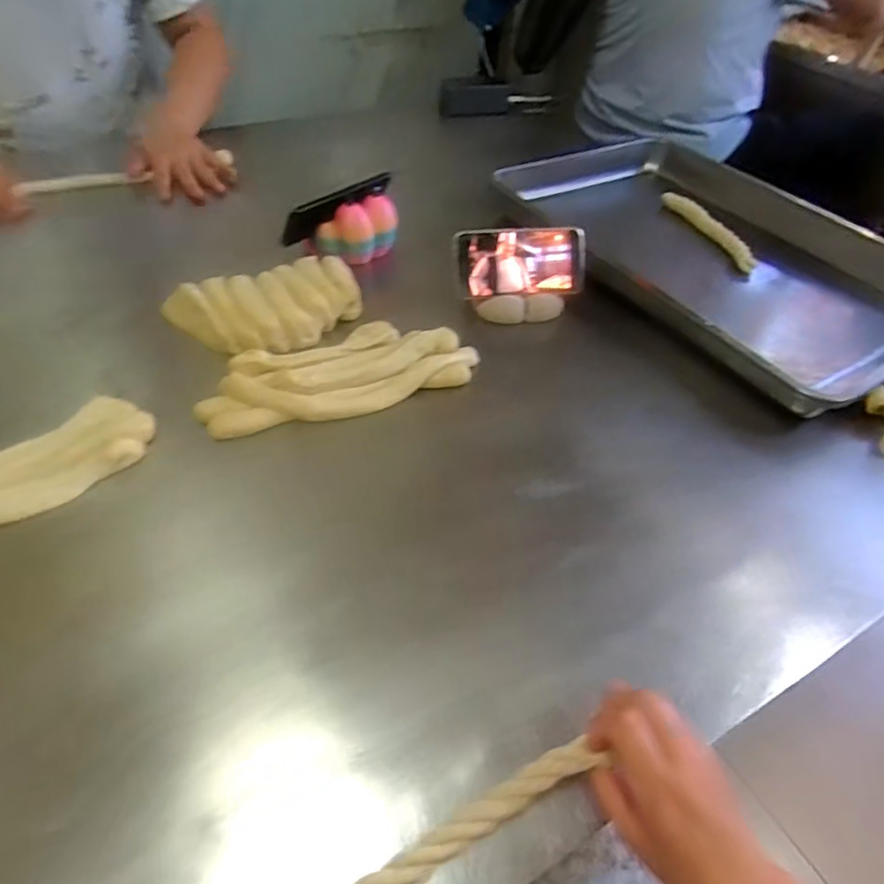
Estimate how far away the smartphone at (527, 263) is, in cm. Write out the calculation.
Edge pixels: (457, 267), (585, 258)
Actual size across the line of sight ≈ 15.0 cm
Size in the image = √((585 - 457)² + (267 - 258)²) = 128 px
Focal length ≈ 610 px
Depth = focal length · actual size / size in the image = 610 · 15.0 / 128 = 71.5 cm
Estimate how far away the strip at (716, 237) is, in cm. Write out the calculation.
Edge pixels: (666, 192), (755, 268)
Actual size across the line of sight ≈ 17.0 cm
Size in the image = √((755 - 666)² + (268 - 192)²) = 117 px
Depth = focal length · actual size / size in the image = 610 · 17.0 / 117 = 88.6 cm
